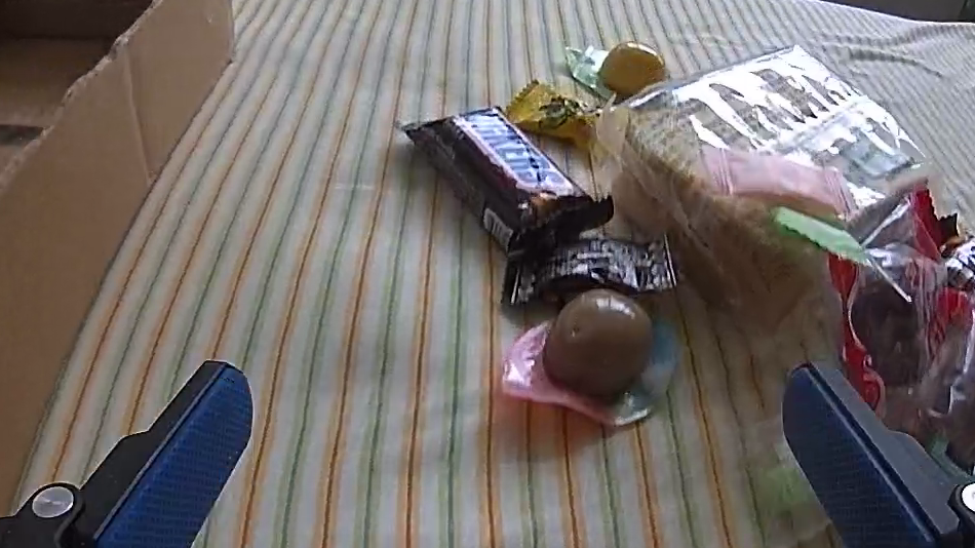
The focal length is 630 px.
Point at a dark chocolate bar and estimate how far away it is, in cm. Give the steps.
Pixel: (499, 172)
Edges: (473, 212), (530, 142)
Size in the image = √((530 − 473)² + (212 − 142)²) = 90 px
Real size ≈ 2.9 cm
Depth = focal length × real size ÷ size in the image = 630 × 2.9 ÷ 90 = 20.3 cm
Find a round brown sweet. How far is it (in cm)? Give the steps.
Pixel: (595, 349)
Edges: (578, 392), (621, 295)
Size in the image = √((621 − 578)² + (392 − 295)²) = 106 px
Real size ≈ 2.7 cm
Depth = focal length × real size ÷ size in the image = 630 × 2.7 ÷ 106 = 16.0 cm
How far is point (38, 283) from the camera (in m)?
0.122
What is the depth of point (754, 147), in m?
0.188
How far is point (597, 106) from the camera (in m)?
0.262
